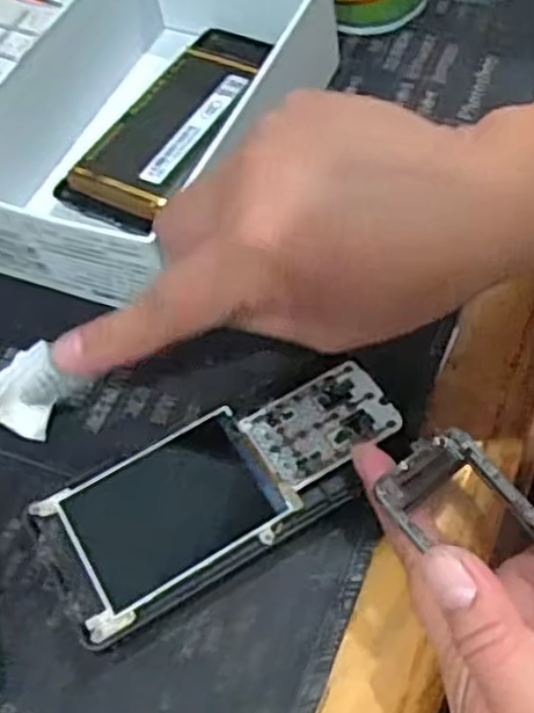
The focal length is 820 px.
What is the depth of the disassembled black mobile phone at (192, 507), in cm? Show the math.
Edges: (60, 587), (399, 413)
Real span across the view ≈ 13.5 cm
Apparent span = √((399 − 60)² + (587 − 413)²) = 381 px
Distance = focal length × real span ÷ apparent span = 820 × 13.5 ÷ 381 = 29.1 cm
